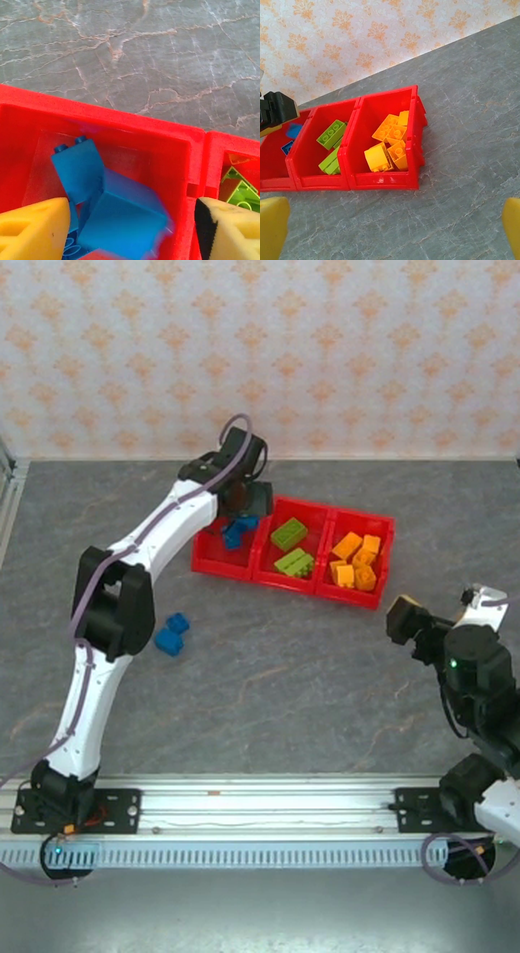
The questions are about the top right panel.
What's the range from the camera to pixel (364, 205)?
A) 62.0 centimetres
B) 36.6 centimetres
Answer: B
depth of the tray at (383, 180)
A) 33.1 centimetres
B) 60.5 centimetres
C) 110.3 centimetres
D) 18.2 centimetres
Answer: A
what is distance of pixel (376, 72) to the camera
A) 45.2 centimetres
B) 65.5 centimetres
Answer: B
quick q: pixel (264, 162) farther from cam than pixel (312, 250)?
A) No
B) Yes
Answer: B
Do you think pixel (440, 212) or pixel (292, 230) is closer to the camera?
A) pixel (440, 212)
B) pixel (292, 230)
Answer: A
